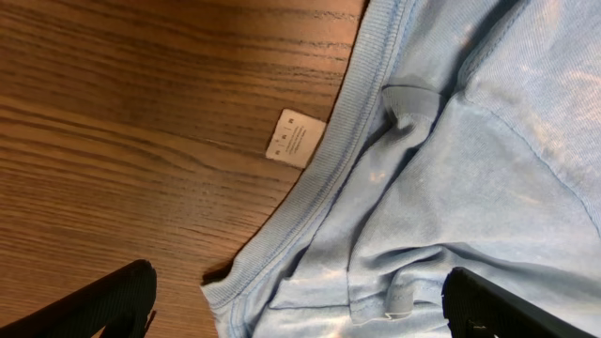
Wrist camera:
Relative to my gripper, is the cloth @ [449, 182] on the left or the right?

right

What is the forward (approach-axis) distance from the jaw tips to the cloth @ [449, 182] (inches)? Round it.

3 inches

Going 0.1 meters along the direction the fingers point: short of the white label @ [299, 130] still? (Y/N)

N

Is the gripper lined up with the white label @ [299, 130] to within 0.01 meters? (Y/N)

N

